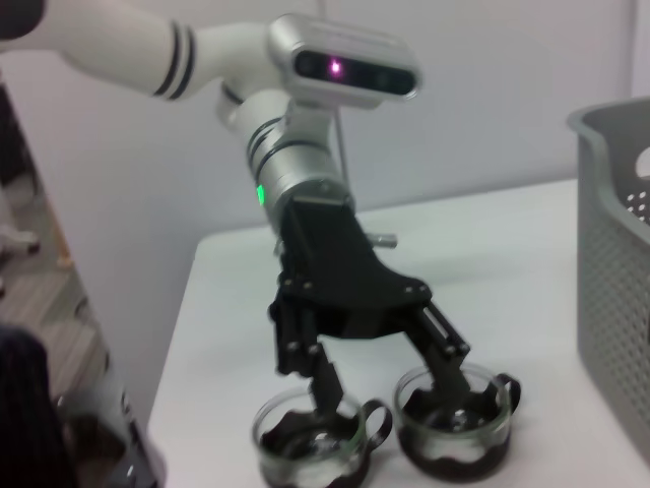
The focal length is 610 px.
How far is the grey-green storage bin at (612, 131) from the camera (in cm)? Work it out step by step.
True size ≈ 21.6 cm
Edge pixels: (609, 105), (609, 404)
Size in pixels = 404 - 105 = 299 px
Depth = focal length * true size / size in pixels = 610 * 21.6 / 299 = 44.1 cm
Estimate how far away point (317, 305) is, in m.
0.335
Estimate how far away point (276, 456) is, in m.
0.370
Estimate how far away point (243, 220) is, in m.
0.848
